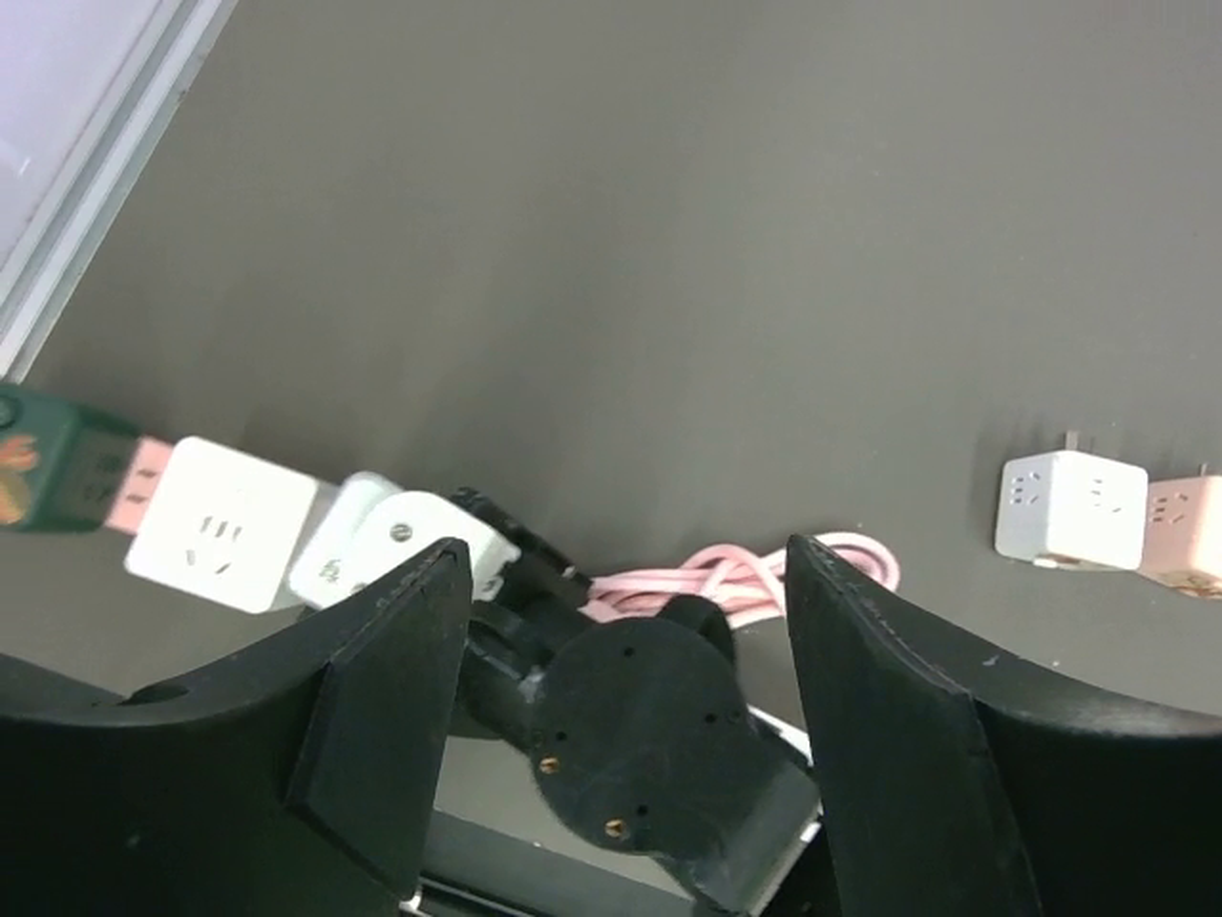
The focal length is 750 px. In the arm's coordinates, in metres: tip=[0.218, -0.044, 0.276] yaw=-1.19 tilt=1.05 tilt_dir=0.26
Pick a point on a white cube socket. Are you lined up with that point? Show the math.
White cube socket: at (1072, 511)
Where the gripper would land, going straight down: (535, 577)
Offset right in the picture ≈ 0.286 m
Offset up in the picture ≈ 0.034 m
Picture right, in the arm's axes = (cos(yaw), sin(yaw)) = (cos(-1.19), sin(-1.19)) = (0.372, -0.928)
Picture up, in the arm's axes = (-sin(yaw), cos(yaw)) = (0.928, 0.372)
Move = offset right × picture right + offset up × picture up = 0.286 × (0.372, -0.928) + 0.034 × (0.928, 0.372) = (0.138, -0.253) m
Target = tip + move = (0.218, -0.044) + (0.138, -0.253) = (0.356, -0.297) m
Distance to move = √(0.138² + (-0.253)²) = 0.288 m
Lined up (within 0.02 m)? 0.288 ≥ 0.02, so no
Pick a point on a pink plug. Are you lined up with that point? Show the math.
Pink plug: at (149, 457)
Where the gripper would land, going straight down: (535, 577)
Offset right in the picture ≈ -0.186 m
Offset up in the picture ≈ 0.056 m
Picture right, in the arm's axes = (cos(yaw), sin(yaw)) = (cos(-1.19), sin(-1.19)) = (0.372, -0.928)
Picture up, in the arm's axes = (-sin(yaw), cos(yaw)) = (0.928, 0.372)
Move = offset right × picture right + offset up × picture up = -0.186 × (0.372, -0.928) + 0.056 × (0.928, 0.372) = (-0.017, 0.193) m
Target = tip + move = (0.218, -0.044) + (-0.017, 0.193) = (0.201, 0.149) m
Distance to move = √((-0.017)² + 0.193²) = 0.194 m
Lined up (within 0.02 m)? 0.194 ≥ 0.02, so no
